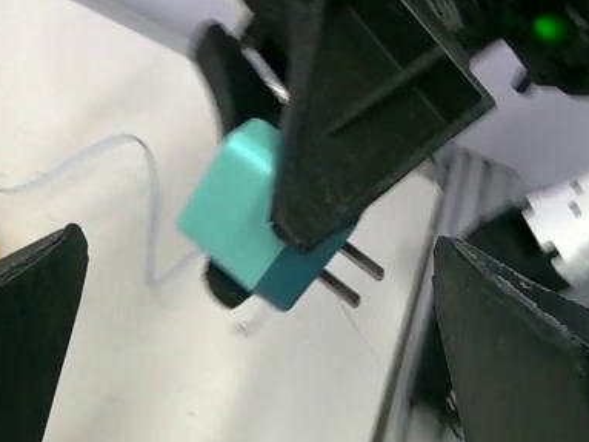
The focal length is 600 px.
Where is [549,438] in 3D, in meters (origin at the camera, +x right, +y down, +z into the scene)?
(0.036, 0.030, 0.088)

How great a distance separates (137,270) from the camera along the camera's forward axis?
21.06 inches

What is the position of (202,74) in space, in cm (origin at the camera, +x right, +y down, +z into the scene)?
(-4.0, -6.3, 25.5)

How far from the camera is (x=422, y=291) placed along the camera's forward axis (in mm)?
624

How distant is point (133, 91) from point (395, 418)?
0.44 metres

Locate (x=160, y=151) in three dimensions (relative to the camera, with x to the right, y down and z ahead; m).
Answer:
(-0.143, -0.074, 0.635)

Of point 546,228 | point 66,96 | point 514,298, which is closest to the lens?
point 514,298

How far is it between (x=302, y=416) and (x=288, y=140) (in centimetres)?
38.1

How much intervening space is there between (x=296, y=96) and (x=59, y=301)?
0.276 ft

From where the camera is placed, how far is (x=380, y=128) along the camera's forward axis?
0.18 meters

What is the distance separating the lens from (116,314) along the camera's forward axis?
502 millimetres

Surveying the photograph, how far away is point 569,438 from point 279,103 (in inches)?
7.36

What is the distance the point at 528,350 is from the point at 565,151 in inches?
29.31

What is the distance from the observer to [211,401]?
484mm

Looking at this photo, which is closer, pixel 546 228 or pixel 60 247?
pixel 60 247

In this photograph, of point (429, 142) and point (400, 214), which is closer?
point (429, 142)

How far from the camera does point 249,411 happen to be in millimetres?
488

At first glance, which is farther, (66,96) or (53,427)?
(66,96)

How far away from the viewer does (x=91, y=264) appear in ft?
1.72

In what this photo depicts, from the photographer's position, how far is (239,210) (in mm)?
176

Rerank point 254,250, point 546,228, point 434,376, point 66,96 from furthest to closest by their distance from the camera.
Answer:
point 66,96, point 434,376, point 546,228, point 254,250

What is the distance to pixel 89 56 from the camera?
0.69m

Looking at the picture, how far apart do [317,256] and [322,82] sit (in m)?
0.05
